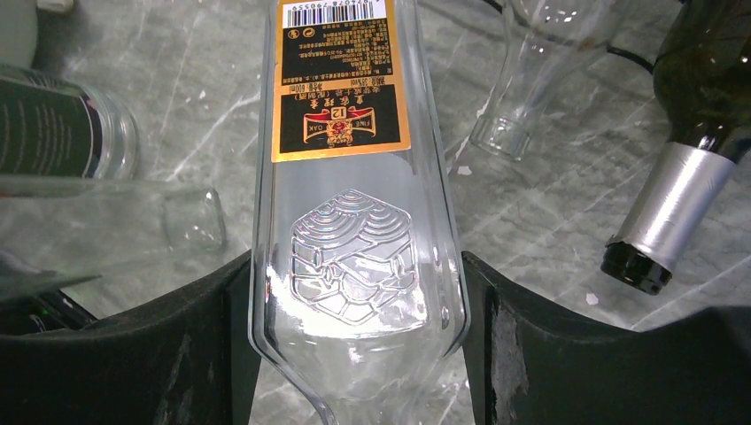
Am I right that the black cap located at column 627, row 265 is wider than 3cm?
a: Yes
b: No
b

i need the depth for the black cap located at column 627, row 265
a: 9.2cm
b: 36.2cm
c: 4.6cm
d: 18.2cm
d

